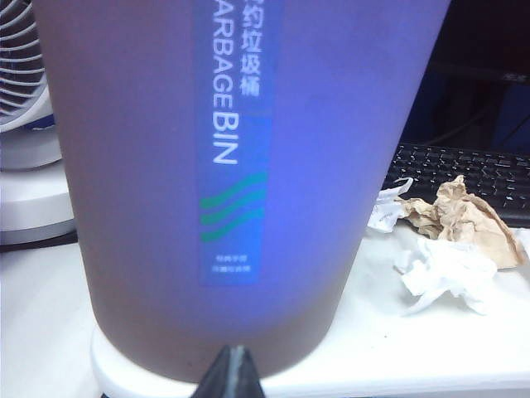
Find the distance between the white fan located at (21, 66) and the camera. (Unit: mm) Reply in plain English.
It's 299 mm away.
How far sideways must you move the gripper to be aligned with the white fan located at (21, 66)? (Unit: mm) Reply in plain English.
About 192 mm to the left.
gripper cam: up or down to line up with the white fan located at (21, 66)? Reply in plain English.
Needs to go up.
